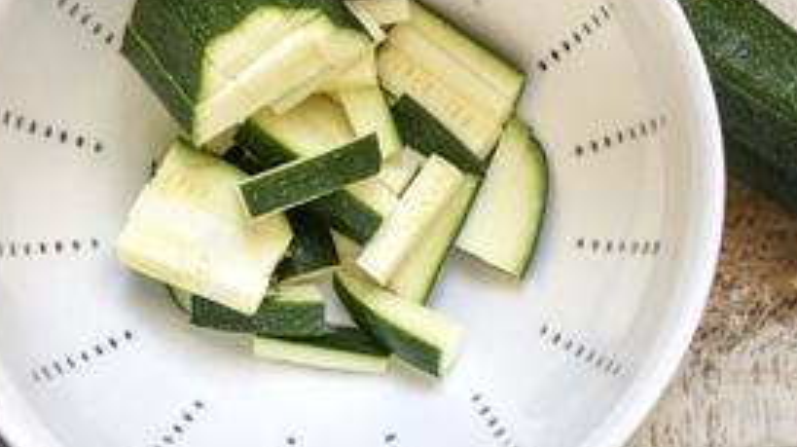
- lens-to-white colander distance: 544 millimetres
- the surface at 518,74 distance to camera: 561 millimetres
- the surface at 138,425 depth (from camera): 523 millimetres
